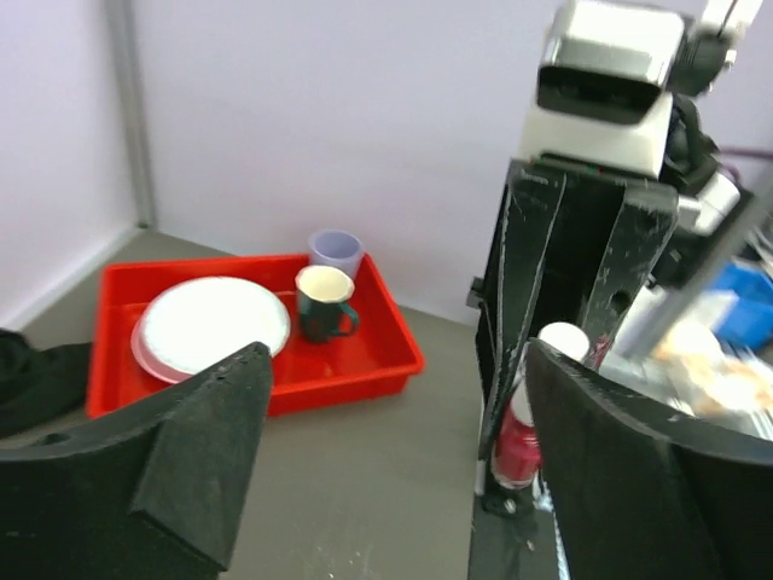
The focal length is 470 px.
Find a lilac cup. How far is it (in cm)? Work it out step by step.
Pixel: (336, 248)
Opposite edges: (310, 241), (361, 259)
Size in the image = √((361 − 310)² + (259 − 241)²) = 54 px
Actual size ≈ 9.3 cm
Depth = focal length × actual size / size in the image = 470 × 9.3 / 54 = 80.9 cm
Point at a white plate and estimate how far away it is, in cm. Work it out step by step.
Pixel: (205, 319)
Opposite edges: (142, 338), (283, 306)
Size in the image = √((283 − 142)² + (338 − 306)²) = 145 px
Actual size ≈ 21.1 cm
Depth = focal length × actual size / size in the image = 470 × 21.1 / 145 = 68.4 cm
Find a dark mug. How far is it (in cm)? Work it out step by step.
Pixel: (323, 286)
Opposite edges: (321, 266), (331, 337)
Size in the image = √((331 − 321)² + (337 − 266)²) = 72 px
Actual size ≈ 11.5 cm
Depth = focal length × actual size / size in the image = 470 × 11.5 / 72 = 75.1 cm
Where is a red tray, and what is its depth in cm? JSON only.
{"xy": [320, 367], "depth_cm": 75.6}
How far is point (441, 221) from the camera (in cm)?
83.6
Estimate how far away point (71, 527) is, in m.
0.062
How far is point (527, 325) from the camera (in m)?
0.200
